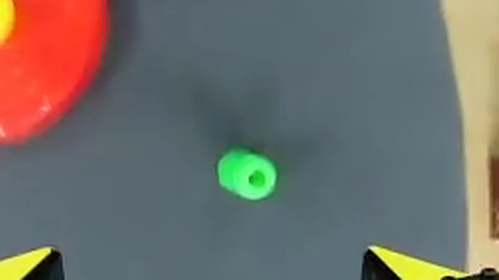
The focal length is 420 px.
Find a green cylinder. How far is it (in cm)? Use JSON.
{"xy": [249, 173], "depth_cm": 24.4}
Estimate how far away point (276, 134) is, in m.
0.298
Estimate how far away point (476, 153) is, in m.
1.244
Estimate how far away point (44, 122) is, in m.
0.254
